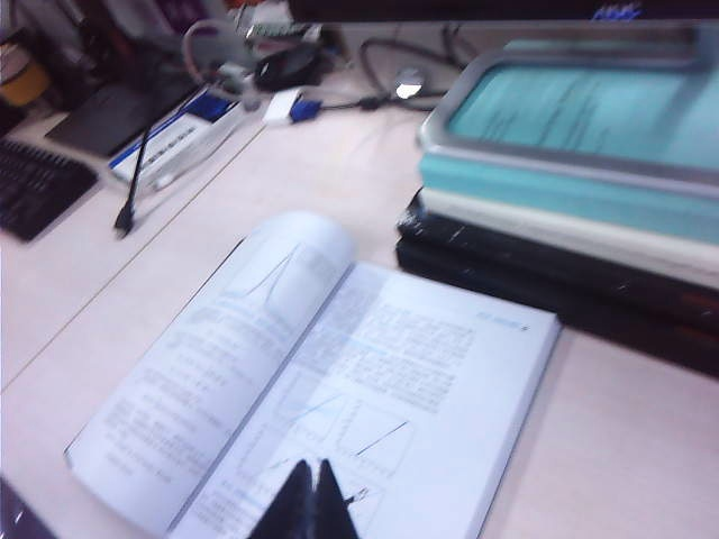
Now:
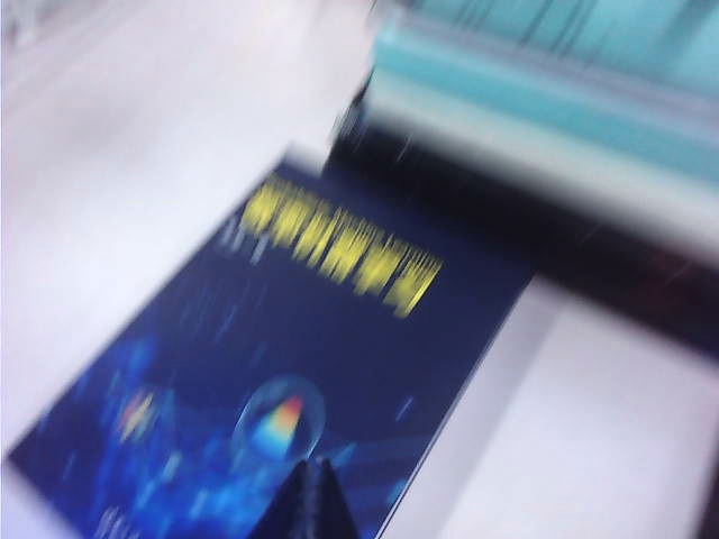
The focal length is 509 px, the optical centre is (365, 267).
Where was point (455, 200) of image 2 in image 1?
[499, 281]
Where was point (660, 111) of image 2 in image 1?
[651, 195]
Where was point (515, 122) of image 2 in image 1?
[537, 215]
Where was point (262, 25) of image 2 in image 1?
[337, 159]
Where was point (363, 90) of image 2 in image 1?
[416, 202]
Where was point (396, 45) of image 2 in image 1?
[435, 168]
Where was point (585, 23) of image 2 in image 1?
[585, 132]
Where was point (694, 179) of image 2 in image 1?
[695, 245]
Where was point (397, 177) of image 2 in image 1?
[449, 268]
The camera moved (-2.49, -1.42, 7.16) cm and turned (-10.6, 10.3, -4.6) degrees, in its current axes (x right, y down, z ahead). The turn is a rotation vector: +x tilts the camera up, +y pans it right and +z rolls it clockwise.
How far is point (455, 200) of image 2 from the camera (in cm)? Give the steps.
Match in image 1: (499, 281)
Lens distortion: small
Without the rotation = (499, 281) rotated by (10.6, -10.3, 4.6) degrees = (408, 194)
Shift in x = 408 - 455 = -47 px
Pixels from centre = 408 - 365 = 43 px
Depth = (focal length * move right - pixels from centre * move ahead) / shift = (509 * (-2.49) - 43 * 7.16) / (-47) = (-1267.41 - 307.88) / (-47) = -1575.29 / (-47) = 33.5 cm
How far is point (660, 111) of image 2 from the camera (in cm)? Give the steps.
Match in image 1: (651, 195)
Lens distortion: small
Without the rotation = (651, 195) rotated by (10.6, -10.3, 4.6) degrees = (557, 124)
Shift in x = 557 - 660 = -103 px
Pixels from centre = 557 - 365 = 192 px
Depth = (focal length * move right - pixels from centre * move ahead) / shift = (509 * (-2.49) - 192 * 7.16) / (-103) = (-1267.41 - 1374.72) / (-103) = -2642.13 / (-103) = 25.7 cm
